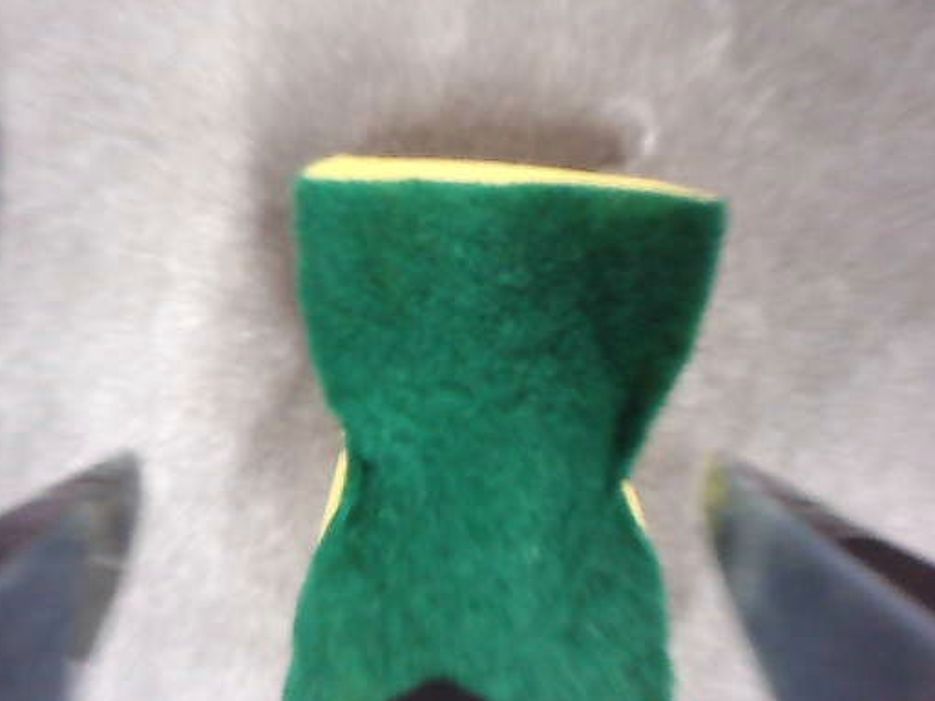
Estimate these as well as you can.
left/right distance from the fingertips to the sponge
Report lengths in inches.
Right: 0.5in.
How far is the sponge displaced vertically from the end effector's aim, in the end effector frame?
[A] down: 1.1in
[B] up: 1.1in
[B]
